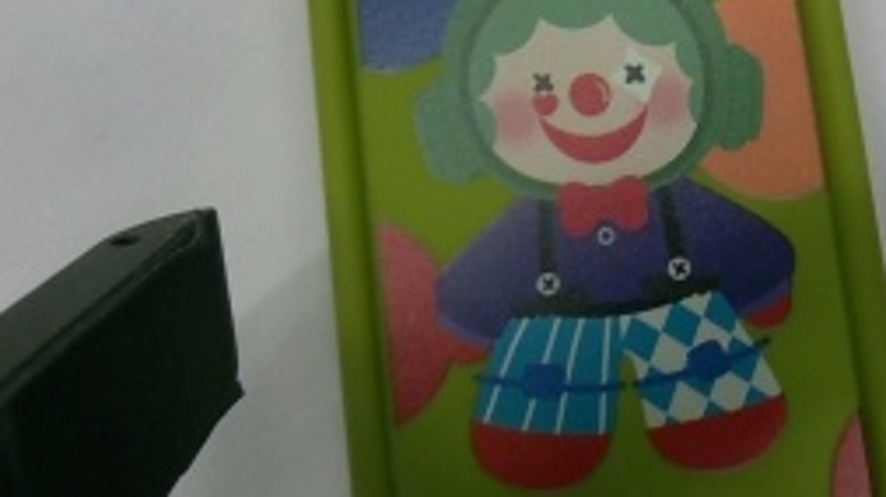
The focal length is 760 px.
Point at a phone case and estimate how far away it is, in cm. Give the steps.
Pixel: (628, 432)
Edges: (327, 199), (860, 152)
Size in the image = √((860 - 327)² + (199 - 152)²) = 535 px
Physical size ≈ 7.8 cm
Depth = focal length · physical size / size in the image = 760 · 7.8 / 535 = 11.1 cm
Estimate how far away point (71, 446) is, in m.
0.06
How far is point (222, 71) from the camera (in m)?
0.12
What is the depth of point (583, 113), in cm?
11.1
